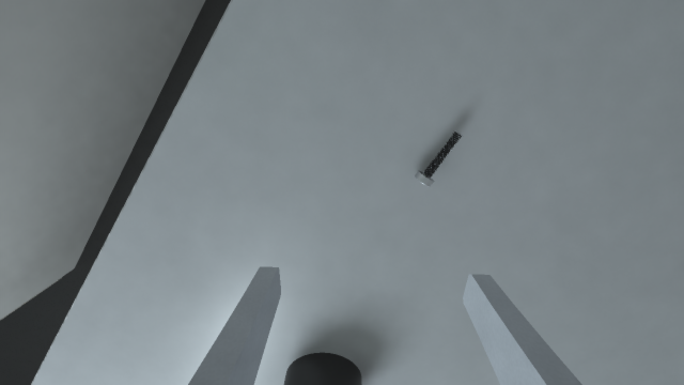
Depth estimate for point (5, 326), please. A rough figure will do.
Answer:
119 cm
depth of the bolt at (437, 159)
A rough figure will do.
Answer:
21 cm
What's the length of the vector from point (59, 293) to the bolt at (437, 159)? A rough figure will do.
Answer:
161 cm
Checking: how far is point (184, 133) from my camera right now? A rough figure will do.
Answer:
21 cm
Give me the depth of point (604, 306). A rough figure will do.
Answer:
27 cm
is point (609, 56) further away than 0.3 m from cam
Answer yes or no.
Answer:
no
